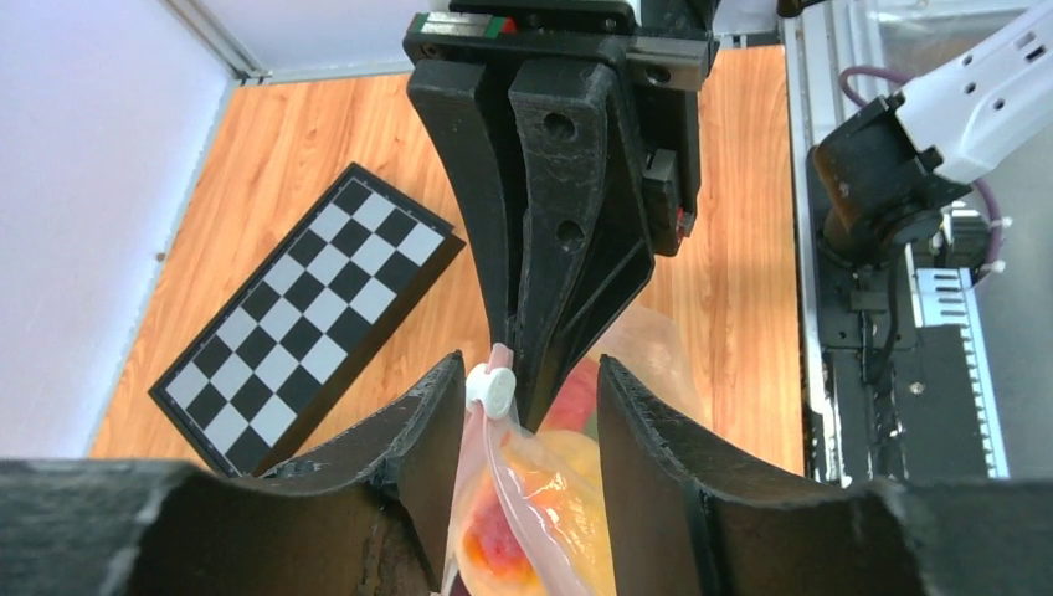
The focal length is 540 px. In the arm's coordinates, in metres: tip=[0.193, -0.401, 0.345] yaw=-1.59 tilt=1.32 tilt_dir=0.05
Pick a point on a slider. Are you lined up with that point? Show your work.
Slider: at (494, 392)
Where the gripper would land if lowered straight down: (553, 391)
Gap right in the picture: about -0.014 m
Gap up in the picture: about -0.004 m
Picture right, in the arm's axes = (cos(yaw), sin(yaw)) = (cos(-1.59), sin(-1.59)) = (-0.019, -1.000)
Picture up, in the arm's axes = (-sin(yaw), cos(yaw)) = (1.000, -0.019)
Move = gap right * picture right + gap up * picture up = -0.014 * (-0.019, -1.000) + (-0.004) * (1.000, -0.019) = (-0.004, 0.014) m
Target = tip + move = (0.193, -0.401) + (-0.004, 0.014) = (0.189, -0.387) m
Distance to move = sqrt((-0.004)^2 + 0.014^2) = 0.015 m
Lined up (within 0.02 m)? 0.015 < 0.02, so yes
